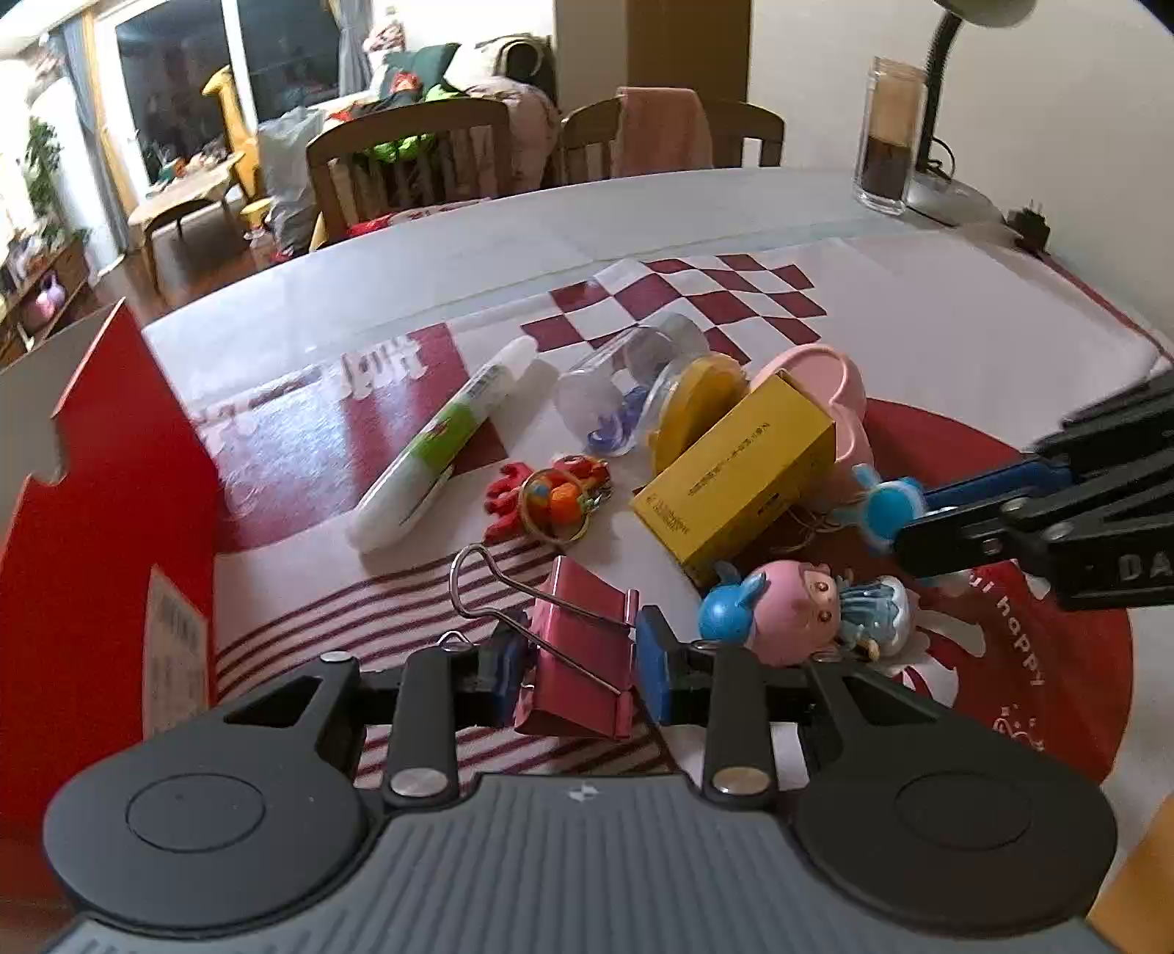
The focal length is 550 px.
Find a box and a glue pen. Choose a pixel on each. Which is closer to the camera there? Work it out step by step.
Box: at (756, 461), depth ~ 16.9 cm
Glue pen: at (409, 485), depth ~ 21.0 cm
Depths: 16.9 < 21.0
Answer: box
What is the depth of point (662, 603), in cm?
18.7
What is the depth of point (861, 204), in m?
0.484
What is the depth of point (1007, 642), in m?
0.150
